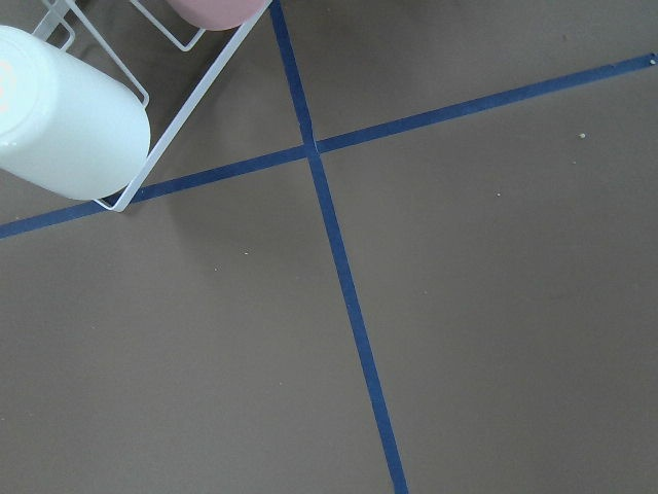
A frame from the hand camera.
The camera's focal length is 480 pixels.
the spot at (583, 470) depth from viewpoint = 0.35m
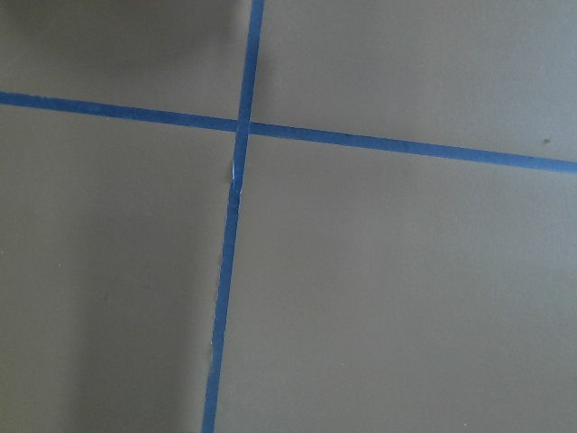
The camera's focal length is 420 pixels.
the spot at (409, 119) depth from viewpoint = 0.35m
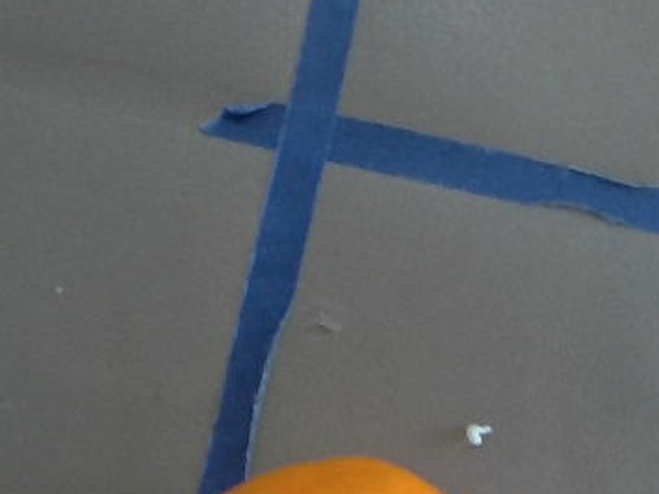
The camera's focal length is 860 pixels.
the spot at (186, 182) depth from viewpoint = 0.17m
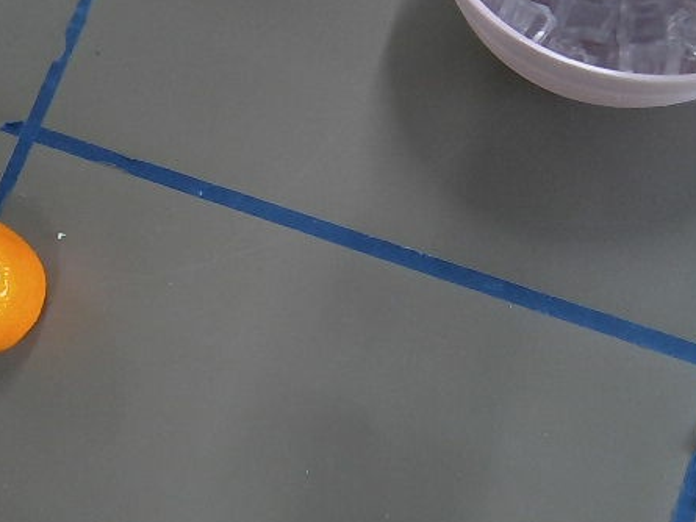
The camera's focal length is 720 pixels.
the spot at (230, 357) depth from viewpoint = 0.38m
